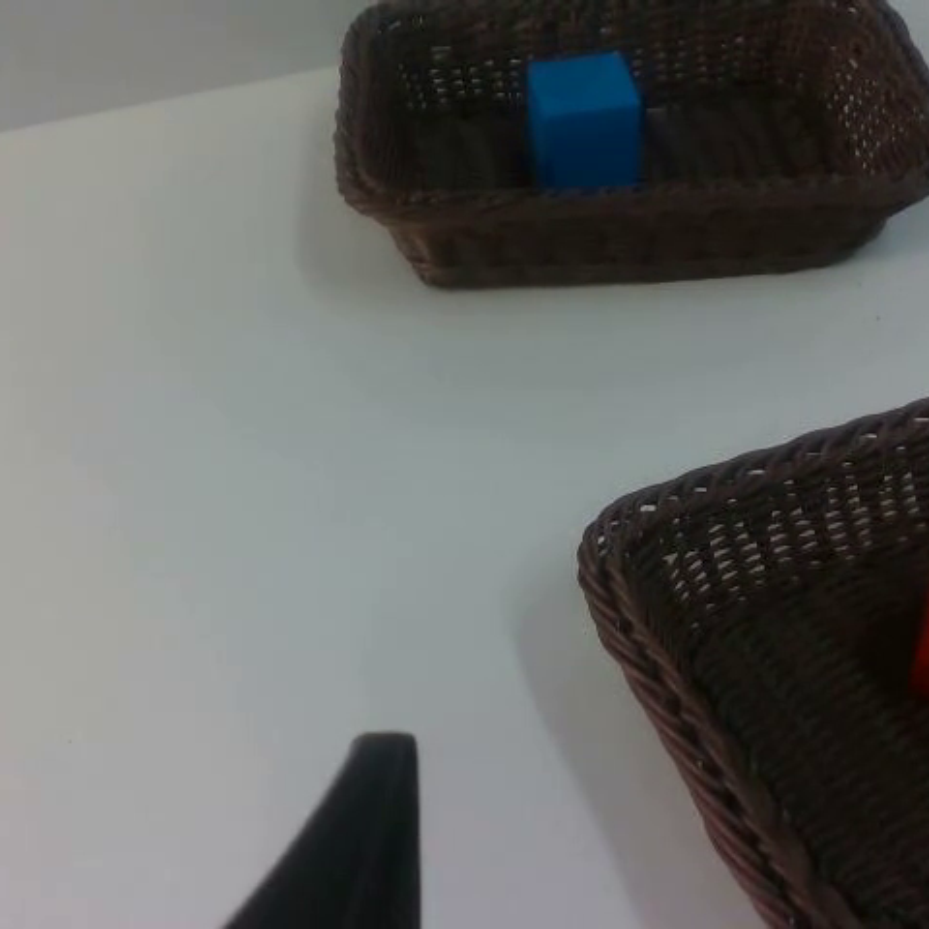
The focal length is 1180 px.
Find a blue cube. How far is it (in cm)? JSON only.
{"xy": [583, 97], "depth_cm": 59.1}
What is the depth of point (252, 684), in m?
0.461
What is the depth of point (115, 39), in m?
0.703
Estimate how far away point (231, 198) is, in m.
0.668
